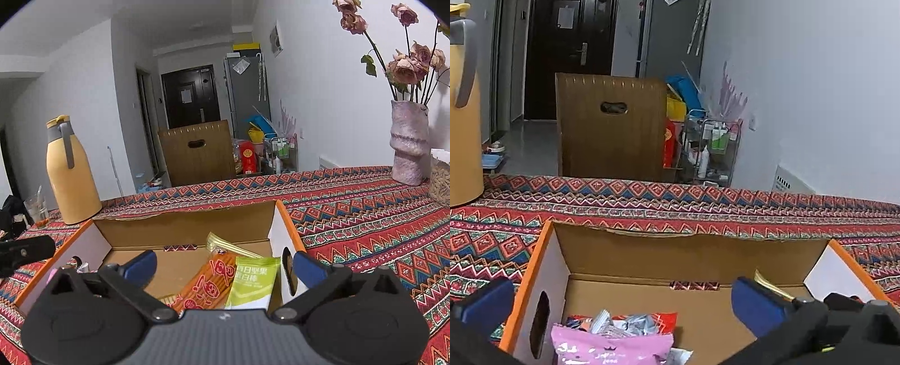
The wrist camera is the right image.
straight-line distance the wooden chair at (x=611, y=128) to the open cardboard box at (x=689, y=251): 83.9 cm
estimated 3D distance, the pink snack packet at (x=611, y=354) to the point at (x=717, y=272): 21.0 cm
distant one of the pink snack packet at (x=611, y=354), the point at (x=471, y=90): the point at (x=471, y=90)
